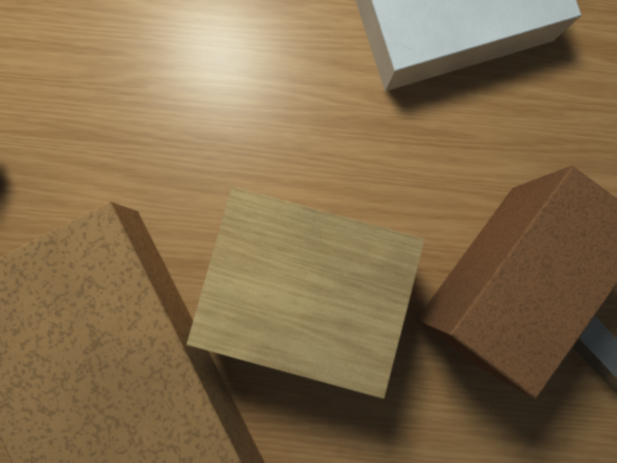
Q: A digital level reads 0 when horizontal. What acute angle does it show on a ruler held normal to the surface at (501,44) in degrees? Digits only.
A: 0
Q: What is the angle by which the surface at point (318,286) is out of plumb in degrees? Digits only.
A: 90
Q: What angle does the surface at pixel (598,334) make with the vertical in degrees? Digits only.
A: 90
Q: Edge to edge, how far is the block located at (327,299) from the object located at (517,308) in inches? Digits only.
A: 0.7
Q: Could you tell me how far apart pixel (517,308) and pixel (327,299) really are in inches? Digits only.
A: 3.1
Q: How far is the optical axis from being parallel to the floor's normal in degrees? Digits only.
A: 4
